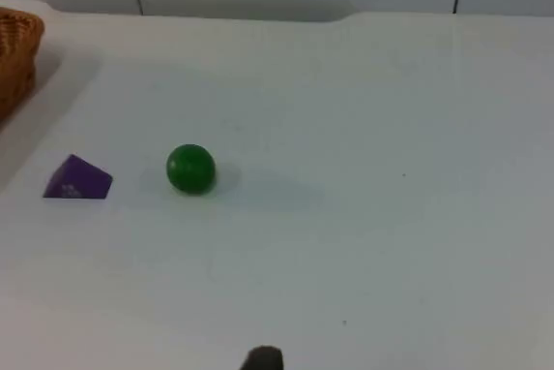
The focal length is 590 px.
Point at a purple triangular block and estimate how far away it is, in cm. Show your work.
Location: (78, 178)
Edge pixels: (53, 173), (106, 197)
Apparent size = sqrt((106 - 53)**2 + (197 - 173)**2) = 58 px
Real size ~ 5.1 cm
Depth = focal length * real size / apparent size = 590 * 5.1 / 58 = 51.9 cm
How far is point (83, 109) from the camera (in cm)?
62.4
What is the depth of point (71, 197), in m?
0.540
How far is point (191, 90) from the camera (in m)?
0.641
